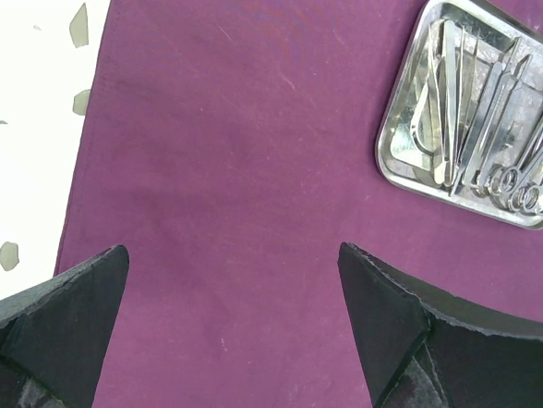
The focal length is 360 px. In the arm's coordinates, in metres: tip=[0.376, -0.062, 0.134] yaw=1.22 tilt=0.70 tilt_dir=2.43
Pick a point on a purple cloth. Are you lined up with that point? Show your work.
Purple cloth: at (244, 79)
Where the gripper would land, going straight down: (192, 192)
Error right in the picture ≈ 0.038 m
Error up in the picture ≈ 0.080 m
Picture right, in the arm's axes = (cos(yaw), sin(yaw)) = (cos(1.22), sin(1.22)) = (0.344, 0.939)
Picture up, in the arm's axes = (-sin(yaw), cos(yaw)) = (-0.939, 0.344)
Move = error right · picture right + error up · picture up = 0.038 · (0.344, 0.939) + 0.080 · (-0.939, 0.344) = (-0.062, 0.063) m
Goal = tip + move = (0.376, -0.062) + (-0.062, 0.063) = (0.314, 0.001) m
Distance to move = √((-0.062)² + 0.063²) = 0.088 m
Lined up (within 0.02 m)? 0.088 ≥ 0.02, so no
